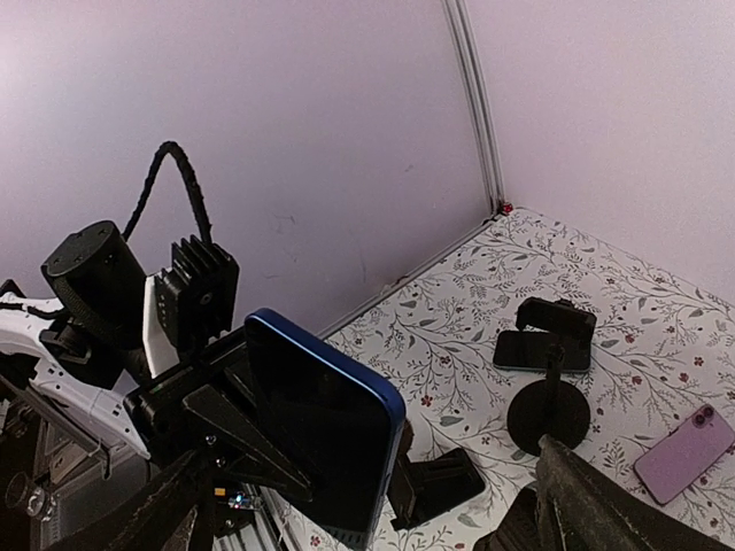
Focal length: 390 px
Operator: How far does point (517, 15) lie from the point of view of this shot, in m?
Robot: 0.531 metres.
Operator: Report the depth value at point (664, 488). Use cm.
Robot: 31.4 centimetres.
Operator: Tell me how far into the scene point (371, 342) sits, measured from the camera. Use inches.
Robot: 26.1 inches.
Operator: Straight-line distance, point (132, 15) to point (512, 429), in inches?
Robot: 30.0 inches.
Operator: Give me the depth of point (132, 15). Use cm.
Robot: 39.3 centimetres.
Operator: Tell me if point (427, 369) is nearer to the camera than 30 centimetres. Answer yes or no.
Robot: No.
